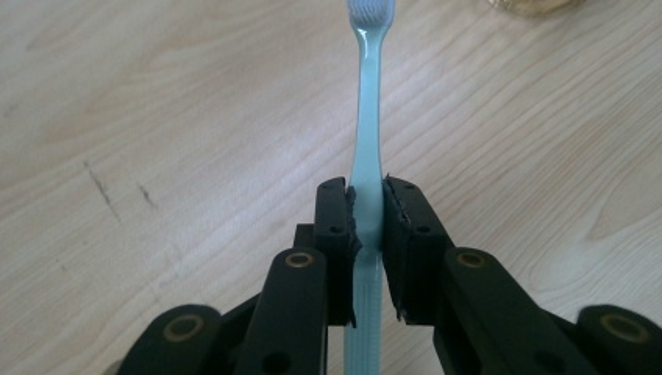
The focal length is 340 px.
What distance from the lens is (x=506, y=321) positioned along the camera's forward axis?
0.056 meters

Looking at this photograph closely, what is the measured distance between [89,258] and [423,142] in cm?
20.4

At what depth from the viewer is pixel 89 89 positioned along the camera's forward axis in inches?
8.03

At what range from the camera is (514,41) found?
7.64 inches

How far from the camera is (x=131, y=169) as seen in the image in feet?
0.652

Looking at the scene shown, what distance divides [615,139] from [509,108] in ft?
0.196

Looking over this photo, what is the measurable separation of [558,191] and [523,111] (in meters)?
0.048

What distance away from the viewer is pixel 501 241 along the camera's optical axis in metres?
0.185

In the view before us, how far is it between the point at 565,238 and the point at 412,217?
0.148 meters

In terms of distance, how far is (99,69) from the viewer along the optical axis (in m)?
0.205

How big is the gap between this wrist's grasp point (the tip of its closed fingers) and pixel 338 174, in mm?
81

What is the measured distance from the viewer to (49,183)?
0.200 meters

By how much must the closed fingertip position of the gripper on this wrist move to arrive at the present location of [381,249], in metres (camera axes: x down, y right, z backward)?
(0.012, 0.006, 0.007)

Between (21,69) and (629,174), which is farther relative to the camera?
(21,69)

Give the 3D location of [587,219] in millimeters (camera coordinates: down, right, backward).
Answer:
(17, 140, -183)

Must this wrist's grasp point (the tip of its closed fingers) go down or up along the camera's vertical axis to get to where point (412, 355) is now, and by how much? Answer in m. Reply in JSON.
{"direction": "down", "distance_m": 0.083}

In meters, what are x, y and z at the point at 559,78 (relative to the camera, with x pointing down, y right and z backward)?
(-0.062, 0.130, -0.191)

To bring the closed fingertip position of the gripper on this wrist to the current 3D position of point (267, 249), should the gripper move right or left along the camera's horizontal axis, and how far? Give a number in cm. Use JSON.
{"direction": "left", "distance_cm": 4.5}

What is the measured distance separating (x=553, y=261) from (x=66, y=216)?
0.912ft

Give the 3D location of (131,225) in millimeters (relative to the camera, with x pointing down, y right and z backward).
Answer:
(22, -116, -196)

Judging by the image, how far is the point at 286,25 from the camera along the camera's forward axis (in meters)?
0.202

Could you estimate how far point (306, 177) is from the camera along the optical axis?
0.193 m

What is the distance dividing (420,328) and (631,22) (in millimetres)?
209

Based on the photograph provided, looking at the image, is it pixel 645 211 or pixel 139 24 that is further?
pixel 139 24
